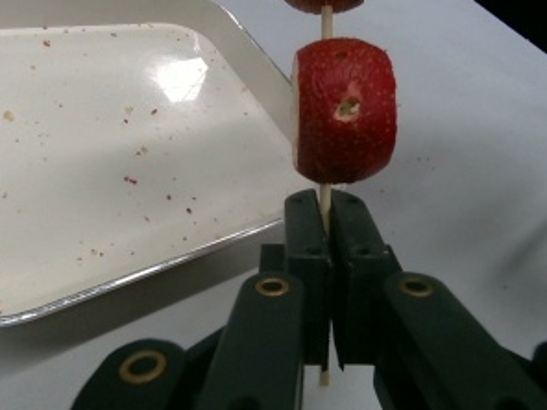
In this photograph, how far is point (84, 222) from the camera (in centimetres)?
13.2

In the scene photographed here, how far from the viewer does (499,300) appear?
0.17 m

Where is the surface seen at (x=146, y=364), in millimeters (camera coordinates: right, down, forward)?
(-18, 23, 57)

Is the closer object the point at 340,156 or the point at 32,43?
the point at 340,156

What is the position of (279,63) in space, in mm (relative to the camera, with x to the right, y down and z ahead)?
(4, -81, 230)

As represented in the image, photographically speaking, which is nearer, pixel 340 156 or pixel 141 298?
pixel 340 156

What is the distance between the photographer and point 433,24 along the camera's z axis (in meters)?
0.34

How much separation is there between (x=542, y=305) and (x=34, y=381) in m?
0.19

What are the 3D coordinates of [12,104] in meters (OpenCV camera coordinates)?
(-0.099, -0.038, 0.152)

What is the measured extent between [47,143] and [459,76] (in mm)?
270

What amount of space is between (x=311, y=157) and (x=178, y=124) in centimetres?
10.5

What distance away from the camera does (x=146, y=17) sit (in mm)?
208

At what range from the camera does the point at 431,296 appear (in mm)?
65

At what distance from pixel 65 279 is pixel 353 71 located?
100 millimetres

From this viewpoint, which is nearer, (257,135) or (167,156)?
(167,156)

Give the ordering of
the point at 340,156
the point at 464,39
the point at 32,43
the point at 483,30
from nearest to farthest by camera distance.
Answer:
the point at 340,156 → the point at 32,43 → the point at 464,39 → the point at 483,30

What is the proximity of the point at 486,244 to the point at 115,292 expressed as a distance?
6.36 inches

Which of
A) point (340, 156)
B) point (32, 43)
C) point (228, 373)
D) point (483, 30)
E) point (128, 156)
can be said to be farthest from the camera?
point (483, 30)

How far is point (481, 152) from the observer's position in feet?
0.77

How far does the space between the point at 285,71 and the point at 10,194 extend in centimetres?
15.2

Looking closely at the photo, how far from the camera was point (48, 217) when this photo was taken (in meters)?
0.13

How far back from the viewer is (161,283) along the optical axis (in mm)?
130

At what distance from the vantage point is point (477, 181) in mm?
215
